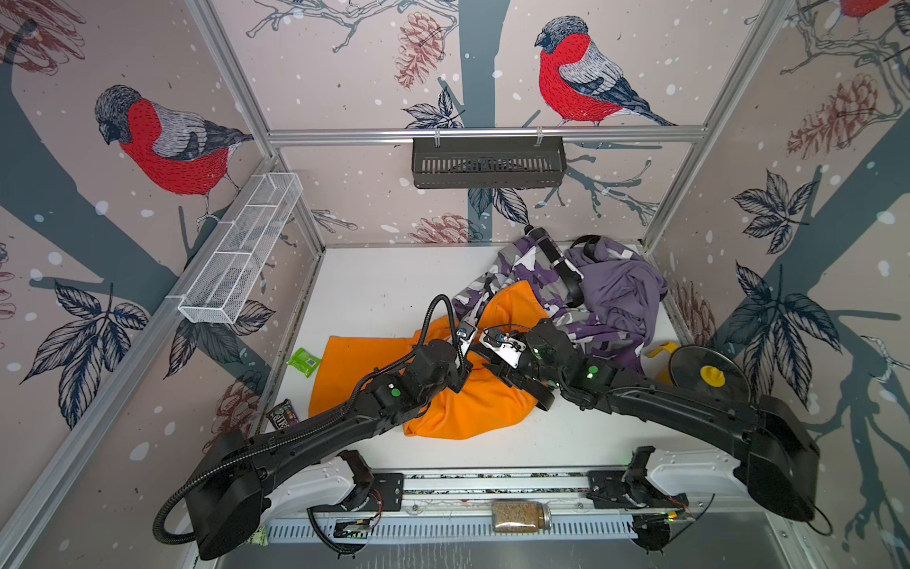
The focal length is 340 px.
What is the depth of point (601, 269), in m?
1.022
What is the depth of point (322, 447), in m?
0.475
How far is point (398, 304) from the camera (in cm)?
107.1
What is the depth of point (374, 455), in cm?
80.8
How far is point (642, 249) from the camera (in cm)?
126.0
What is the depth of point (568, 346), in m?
0.593
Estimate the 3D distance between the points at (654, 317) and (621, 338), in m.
0.128
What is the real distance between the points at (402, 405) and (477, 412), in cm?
28.2
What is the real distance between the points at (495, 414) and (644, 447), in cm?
30.5
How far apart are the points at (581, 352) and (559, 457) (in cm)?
28.1
